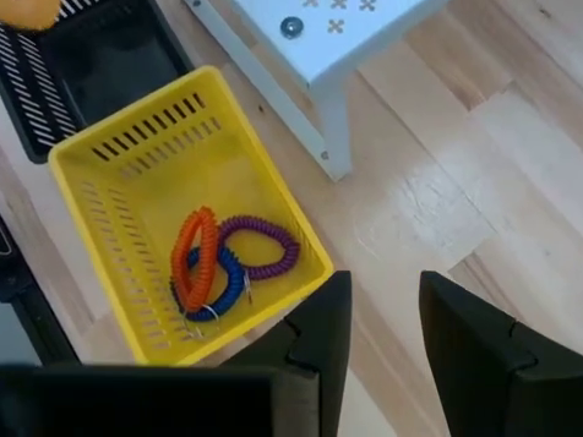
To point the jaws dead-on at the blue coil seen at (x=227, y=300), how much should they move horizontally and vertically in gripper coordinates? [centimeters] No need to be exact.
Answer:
left: 9 cm, down: 8 cm
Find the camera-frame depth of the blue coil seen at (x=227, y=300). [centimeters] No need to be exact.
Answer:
25 cm
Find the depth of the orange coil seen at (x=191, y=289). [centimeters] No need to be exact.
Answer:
26 cm
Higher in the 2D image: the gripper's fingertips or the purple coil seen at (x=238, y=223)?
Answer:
the purple coil seen at (x=238, y=223)
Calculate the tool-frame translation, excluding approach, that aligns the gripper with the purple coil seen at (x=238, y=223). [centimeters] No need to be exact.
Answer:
left: 9 cm, down: 4 cm
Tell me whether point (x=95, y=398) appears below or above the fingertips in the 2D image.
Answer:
below
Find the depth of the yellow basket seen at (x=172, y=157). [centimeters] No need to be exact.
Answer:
29 cm
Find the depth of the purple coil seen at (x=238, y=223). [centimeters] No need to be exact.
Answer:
27 cm
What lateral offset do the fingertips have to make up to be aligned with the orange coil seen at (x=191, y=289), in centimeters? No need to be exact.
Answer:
left: 11 cm
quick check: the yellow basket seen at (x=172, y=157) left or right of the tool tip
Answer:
left
